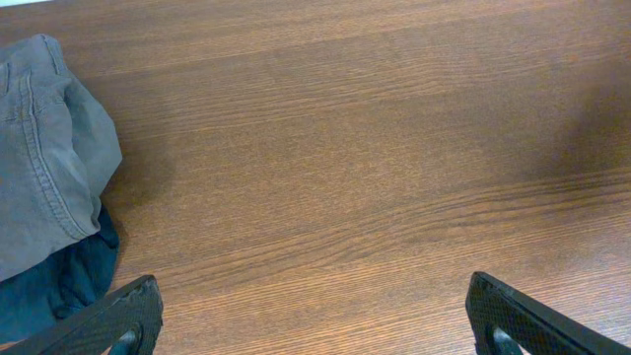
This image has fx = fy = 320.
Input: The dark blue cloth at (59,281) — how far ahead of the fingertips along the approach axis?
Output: 0.132 meters.
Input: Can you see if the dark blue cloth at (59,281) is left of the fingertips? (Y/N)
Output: Y.
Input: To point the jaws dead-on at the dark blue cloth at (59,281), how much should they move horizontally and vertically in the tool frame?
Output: Left 0.219 meters, then down 0.126 meters.
